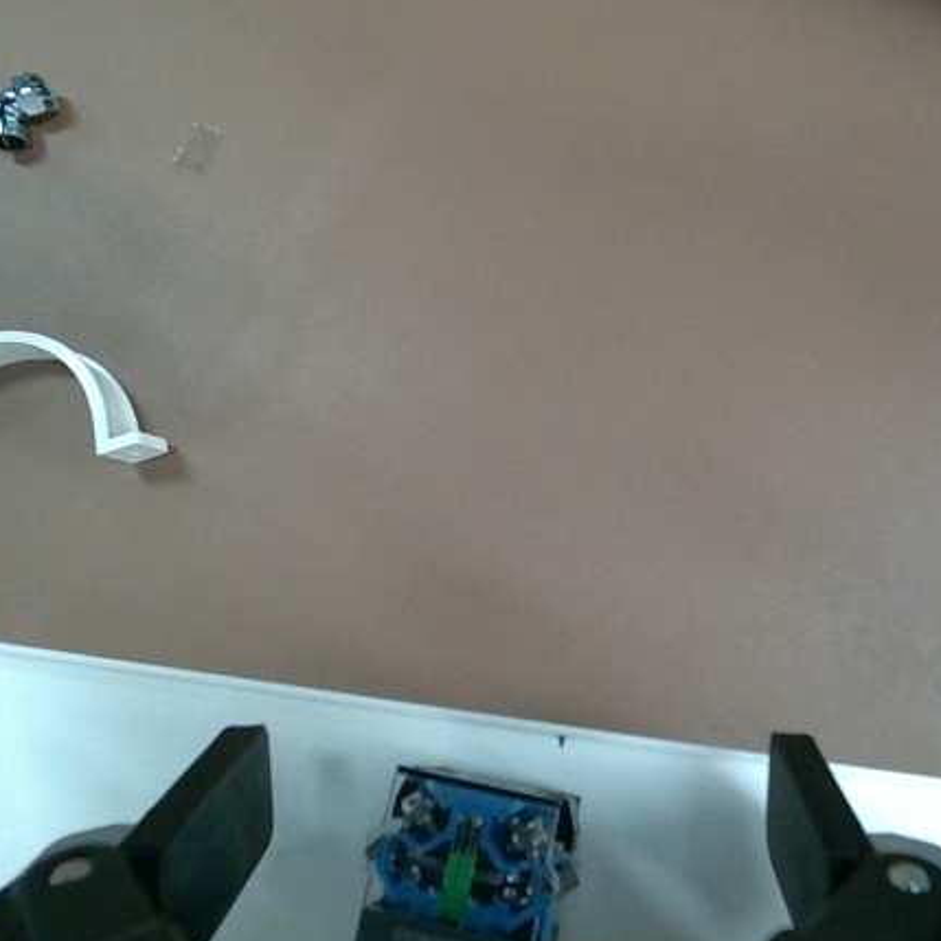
Depth of the button at pixel (466, 874) from the viewer?
=> 15.7 centimetres
Shift the hand to face the button at pixel (466, 874): how much over and up or down?
=> 1.1 centimetres to the left, 2.0 centimetres down
